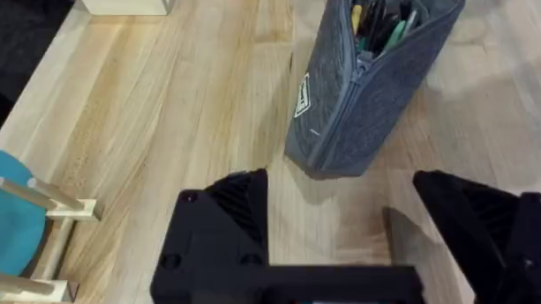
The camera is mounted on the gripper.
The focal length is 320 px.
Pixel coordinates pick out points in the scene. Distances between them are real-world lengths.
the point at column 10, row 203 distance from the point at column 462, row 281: 35.1 cm.
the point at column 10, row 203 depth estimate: 25.0 cm.
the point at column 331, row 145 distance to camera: 24.5 cm.
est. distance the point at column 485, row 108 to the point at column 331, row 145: 17.9 cm.
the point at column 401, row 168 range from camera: 28.8 cm.
